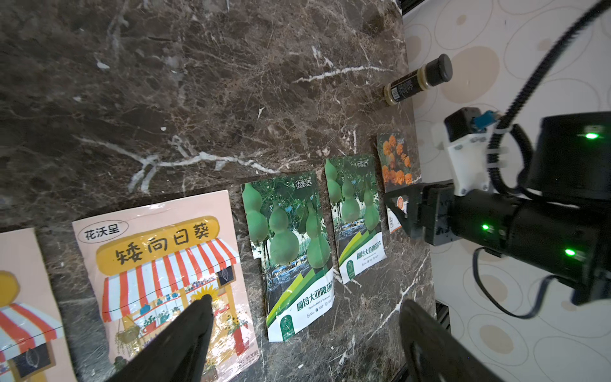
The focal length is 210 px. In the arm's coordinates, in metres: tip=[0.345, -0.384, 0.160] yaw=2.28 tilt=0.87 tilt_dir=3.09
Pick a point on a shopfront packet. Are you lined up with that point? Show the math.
Shopfront packet: pixel (160, 252)
Where the gripper would land if lowered vertically: (210, 262)
Gap right in the image ≈ -0.041 m
Gap up in the image ≈ 0.012 m
Image right, in the arm's axes = (cos(yaw), sin(yaw)) = (cos(2.28), sin(2.28)) = (-0.651, 0.759)
Image up, in the arm's axes = (-sin(yaw), cos(yaw)) = (-0.759, -0.651)
Move = gap right × image right + gap up × image up = -0.041 × (-0.651, 0.759) + 0.012 × (-0.759, -0.651) = (0.018, -0.039) m
Target = tip + move = (0.345, -0.384) + (0.018, -0.039) = (0.363, -0.423) m
Length of the move = √(0.018² + (-0.039)²) = 0.043 m
Lined up (within 0.02 m)? 0.043 ≥ 0.02, so no
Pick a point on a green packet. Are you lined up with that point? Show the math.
Green packet: pixel (287, 229)
Where the gripper would land if lowered vertically: (210, 262)
Gap right in the image ≈ 0.086 m
Gap up in the image ≈ 0.025 m
Image right, in the arm's axes = (cos(yaw), sin(yaw)) = (cos(2.28), sin(2.28)) = (-0.651, 0.759)
Image up, in the arm's axes = (-sin(yaw), cos(yaw)) = (-0.759, -0.651)
Move = gap right × image right + gap up × image up = 0.086 × (-0.651, 0.759) + 0.025 × (-0.759, -0.651) = (-0.075, 0.049) m
Target = tip + move = (0.345, -0.384) + (-0.075, 0.049) = (0.270, -0.335) m
Length of the move = √((-0.075)² + 0.049²) = 0.090 m
Lined up (within 0.02 m)? 0.090 ≥ 0.02, so no
